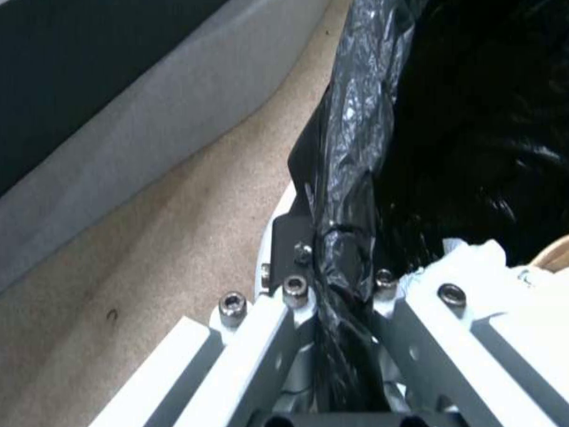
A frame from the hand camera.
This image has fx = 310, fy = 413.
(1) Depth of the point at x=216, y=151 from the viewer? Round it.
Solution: 58 centimetres
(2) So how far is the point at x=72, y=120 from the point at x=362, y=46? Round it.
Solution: 36 centimetres
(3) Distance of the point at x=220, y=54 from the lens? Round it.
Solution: 48 centimetres
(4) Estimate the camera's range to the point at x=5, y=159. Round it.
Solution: 29 centimetres
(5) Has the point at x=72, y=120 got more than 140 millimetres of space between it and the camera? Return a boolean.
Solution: true
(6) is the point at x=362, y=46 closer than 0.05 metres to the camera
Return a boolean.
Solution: false
